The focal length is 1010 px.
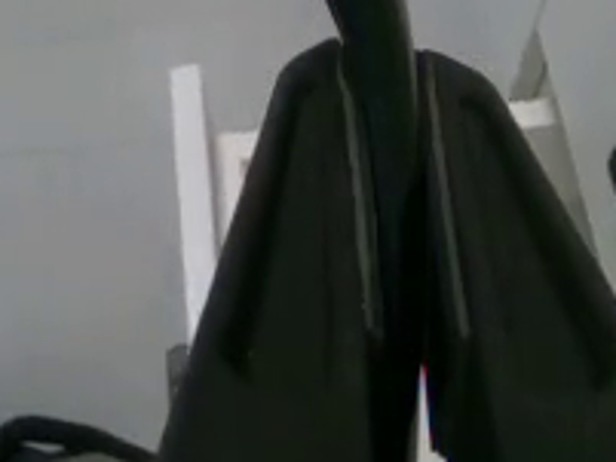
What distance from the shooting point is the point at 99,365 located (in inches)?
42.36

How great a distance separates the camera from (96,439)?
85.8cm

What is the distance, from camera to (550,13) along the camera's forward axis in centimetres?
51.5

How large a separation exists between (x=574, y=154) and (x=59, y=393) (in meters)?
0.707

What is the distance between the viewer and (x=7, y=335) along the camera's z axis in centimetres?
109.6

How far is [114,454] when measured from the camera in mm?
849

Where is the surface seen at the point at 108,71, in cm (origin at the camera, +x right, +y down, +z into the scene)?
(-24.2, -19.5, 119.9)

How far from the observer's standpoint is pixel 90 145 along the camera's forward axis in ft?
3.830

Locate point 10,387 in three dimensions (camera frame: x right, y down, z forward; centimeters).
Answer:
(-31.2, 16.1, 107.6)

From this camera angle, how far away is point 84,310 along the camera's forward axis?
3.604 ft

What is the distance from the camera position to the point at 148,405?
1.059 meters

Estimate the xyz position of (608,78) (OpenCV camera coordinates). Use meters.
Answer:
(0.137, -0.071, 0.451)

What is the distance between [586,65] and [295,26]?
0.752 m

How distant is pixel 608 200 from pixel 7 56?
92.2 cm

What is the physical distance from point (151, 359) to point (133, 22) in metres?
0.421

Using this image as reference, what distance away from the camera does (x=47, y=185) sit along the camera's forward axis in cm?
115.4
